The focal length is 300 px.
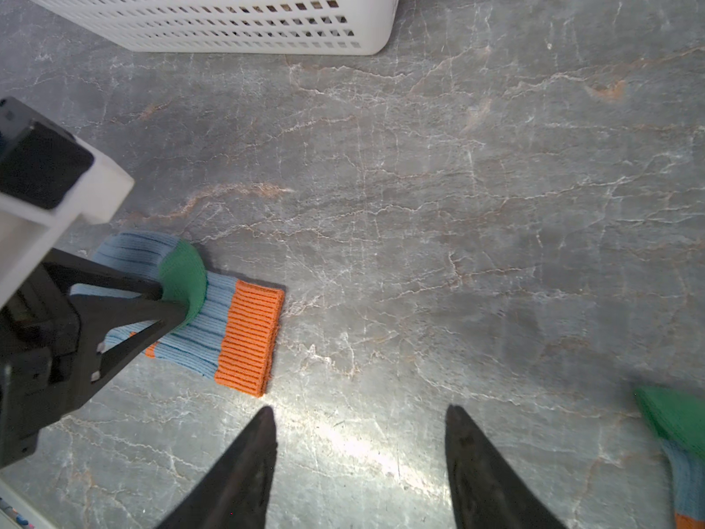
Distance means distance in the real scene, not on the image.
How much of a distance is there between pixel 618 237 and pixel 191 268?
286 millimetres

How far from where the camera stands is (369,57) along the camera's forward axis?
22.8cm

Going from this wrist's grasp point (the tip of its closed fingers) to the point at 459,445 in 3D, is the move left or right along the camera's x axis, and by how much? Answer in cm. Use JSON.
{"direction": "right", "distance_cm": 2.7}

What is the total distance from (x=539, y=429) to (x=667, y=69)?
21.1 cm

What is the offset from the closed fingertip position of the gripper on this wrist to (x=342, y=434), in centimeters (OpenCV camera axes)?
(-0.9, 5.5, 10.0)

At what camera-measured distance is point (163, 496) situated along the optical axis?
22.9 cm

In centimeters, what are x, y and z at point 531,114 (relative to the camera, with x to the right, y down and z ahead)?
(11.6, -9.1, 18.9)

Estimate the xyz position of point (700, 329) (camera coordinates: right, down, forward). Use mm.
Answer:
(181, 32, 151)

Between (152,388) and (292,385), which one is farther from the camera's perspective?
(152,388)

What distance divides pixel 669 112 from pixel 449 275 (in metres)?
0.153

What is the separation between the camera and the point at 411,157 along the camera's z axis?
0.208 meters

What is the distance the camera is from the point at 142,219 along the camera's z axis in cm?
27.4

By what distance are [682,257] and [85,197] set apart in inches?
11.54

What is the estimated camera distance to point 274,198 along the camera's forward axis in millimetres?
236

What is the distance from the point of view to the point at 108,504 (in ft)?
0.793

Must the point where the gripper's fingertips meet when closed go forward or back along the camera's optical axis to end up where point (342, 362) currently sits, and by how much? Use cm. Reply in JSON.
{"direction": "forward", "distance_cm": 10.6}

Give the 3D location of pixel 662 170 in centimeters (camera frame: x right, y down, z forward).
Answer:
(17.7, -5.0, 16.5)

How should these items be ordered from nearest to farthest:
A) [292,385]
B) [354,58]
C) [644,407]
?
[644,407], [292,385], [354,58]

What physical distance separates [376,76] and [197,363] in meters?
0.245

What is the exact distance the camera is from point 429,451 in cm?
18.0

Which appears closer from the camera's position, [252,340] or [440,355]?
[440,355]

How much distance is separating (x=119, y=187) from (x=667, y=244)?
0.281m

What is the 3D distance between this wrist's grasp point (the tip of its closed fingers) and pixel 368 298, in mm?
111

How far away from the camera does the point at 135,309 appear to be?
0.628 ft

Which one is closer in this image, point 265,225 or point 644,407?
point 644,407

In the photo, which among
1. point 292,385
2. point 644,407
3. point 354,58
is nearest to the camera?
point 644,407

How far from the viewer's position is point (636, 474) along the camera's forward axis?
15.2 centimetres
